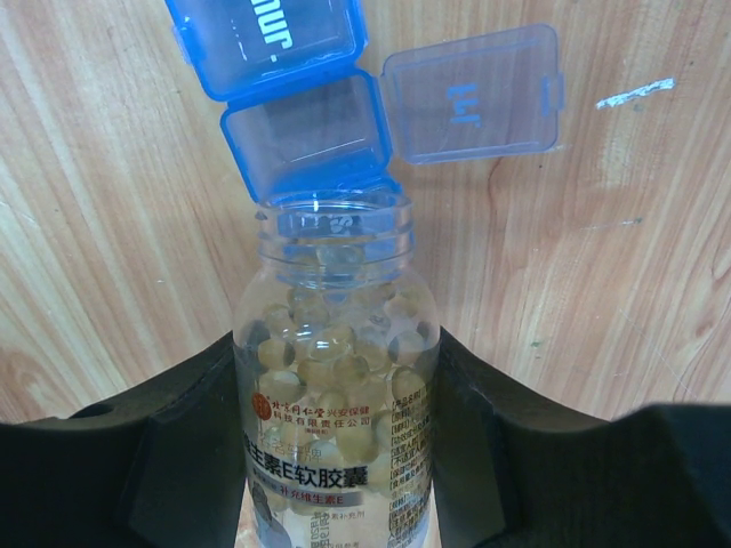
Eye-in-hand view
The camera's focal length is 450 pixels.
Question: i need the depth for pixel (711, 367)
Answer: 0.233 m

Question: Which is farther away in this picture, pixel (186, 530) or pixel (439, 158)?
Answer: pixel (439, 158)

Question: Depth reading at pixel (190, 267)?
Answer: 0.150 m

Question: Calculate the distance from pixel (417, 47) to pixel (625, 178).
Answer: 0.092 m

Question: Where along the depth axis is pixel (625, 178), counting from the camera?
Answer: 0.159 m

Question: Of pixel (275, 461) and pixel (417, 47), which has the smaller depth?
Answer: pixel (275, 461)

